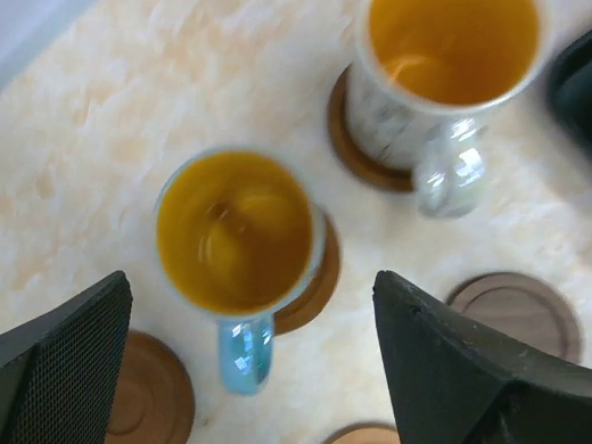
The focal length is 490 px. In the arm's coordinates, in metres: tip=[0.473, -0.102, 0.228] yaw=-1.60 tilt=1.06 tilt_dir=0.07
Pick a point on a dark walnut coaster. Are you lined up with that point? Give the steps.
Dark walnut coaster: at (302, 311)
Where the gripper would land, going straight down: (283, 293)
Error right in the picture ≈ 0.000 m
Error up in the picture ≈ -0.008 m
Picture right, in the arm's axes = (cos(yaw), sin(yaw)) = (cos(-1.60), sin(-1.60)) = (-0.029, -1.000)
Picture up, in the arm's axes = (-sin(yaw), cos(yaw)) = (1.000, -0.029)
Move = error right * picture right + error up * picture up = 0.000 * (-0.029, -1.000) + (-0.008) * (1.000, -0.029) = (-0.008, 0.000) m
Target = tip + move = (0.473, -0.102) + (-0.008, 0.000) = (0.465, -0.102) m
Distance to move = sqrt((-0.008)^2 + 0.000^2) = 0.008 m
Lined up (within 0.02 m)? 0.008 < 0.02, so yes
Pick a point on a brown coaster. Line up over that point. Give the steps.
Brown coaster: at (510, 301)
Where the gripper would land, going straight down: (283, 293)
Error right in the picture ≈ 0.140 m
Error up in the picture ≈ -0.001 m
Picture right, in the arm's axes = (cos(yaw), sin(yaw)) = (cos(-1.60), sin(-1.60)) = (-0.029, -1.000)
Picture up, in the arm's axes = (-sin(yaw), cos(yaw)) = (1.000, -0.029)
Move = error right * picture right + error up * picture up = 0.140 * (-0.029, -1.000) + (-0.001) * (1.000, -0.029) = (-0.005, -0.140) m
Target = tip + move = (0.473, -0.102) + (-0.005, -0.140) = (0.468, -0.242) m
Distance to move = sqrt((-0.005)^2 + (-0.140)^2) = 0.140 m
Already lined up (within 0.02 m)? 0.140 >= 0.02, so no
